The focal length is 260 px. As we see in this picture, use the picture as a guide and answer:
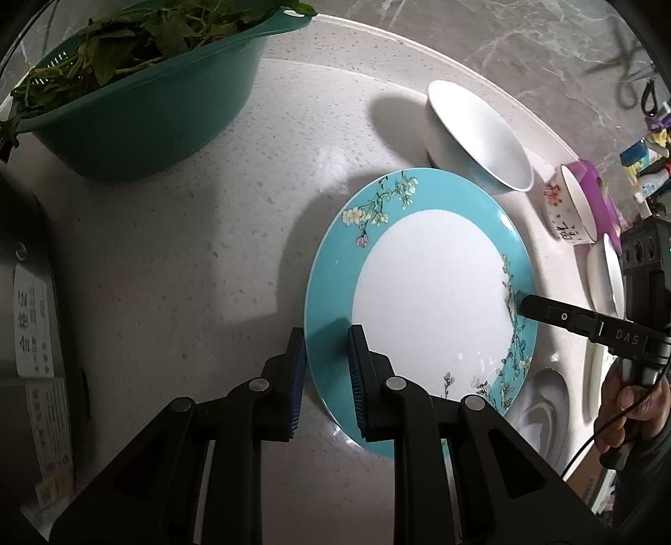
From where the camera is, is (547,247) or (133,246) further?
(547,247)

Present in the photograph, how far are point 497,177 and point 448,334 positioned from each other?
117 millimetres

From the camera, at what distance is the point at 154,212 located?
0.134 meters

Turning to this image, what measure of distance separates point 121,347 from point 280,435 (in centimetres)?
11.6

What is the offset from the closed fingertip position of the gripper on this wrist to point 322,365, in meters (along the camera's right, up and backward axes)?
(-0.002, -0.006, 0.020)

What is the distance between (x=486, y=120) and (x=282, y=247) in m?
0.222

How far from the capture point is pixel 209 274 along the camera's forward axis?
13.6cm

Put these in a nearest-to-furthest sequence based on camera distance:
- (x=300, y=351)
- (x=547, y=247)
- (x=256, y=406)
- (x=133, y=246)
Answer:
1. (x=256, y=406)
2. (x=300, y=351)
3. (x=133, y=246)
4. (x=547, y=247)

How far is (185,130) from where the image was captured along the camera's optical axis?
0.121 metres

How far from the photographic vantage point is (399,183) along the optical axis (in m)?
0.137

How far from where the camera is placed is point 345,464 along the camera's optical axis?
0.131 m

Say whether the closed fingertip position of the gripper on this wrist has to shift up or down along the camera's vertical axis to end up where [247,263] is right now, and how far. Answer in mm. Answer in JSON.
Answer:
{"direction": "up", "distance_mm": 40}

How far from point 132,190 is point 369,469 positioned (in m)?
0.241

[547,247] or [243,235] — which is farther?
[547,247]

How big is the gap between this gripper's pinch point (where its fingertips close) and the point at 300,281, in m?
0.039

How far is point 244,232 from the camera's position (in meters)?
0.148

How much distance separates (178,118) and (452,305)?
19.0 cm

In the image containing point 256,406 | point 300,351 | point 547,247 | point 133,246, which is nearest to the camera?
point 256,406

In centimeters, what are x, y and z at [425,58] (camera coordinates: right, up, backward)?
(10.6, 23.3, -19.8)

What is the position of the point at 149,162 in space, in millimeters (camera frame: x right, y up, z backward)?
(-111, 69, -126)

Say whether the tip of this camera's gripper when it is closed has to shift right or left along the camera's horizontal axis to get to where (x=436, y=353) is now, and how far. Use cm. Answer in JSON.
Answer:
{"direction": "right", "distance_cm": 6.3}

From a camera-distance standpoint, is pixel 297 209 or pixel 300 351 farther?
pixel 297 209

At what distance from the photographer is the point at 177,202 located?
14.0 cm

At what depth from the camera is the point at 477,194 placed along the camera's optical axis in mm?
154

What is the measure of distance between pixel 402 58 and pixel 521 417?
0.393m

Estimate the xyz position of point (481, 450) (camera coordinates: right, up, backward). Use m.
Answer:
(0.038, -0.043, -0.045)

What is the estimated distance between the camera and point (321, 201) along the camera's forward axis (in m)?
0.166
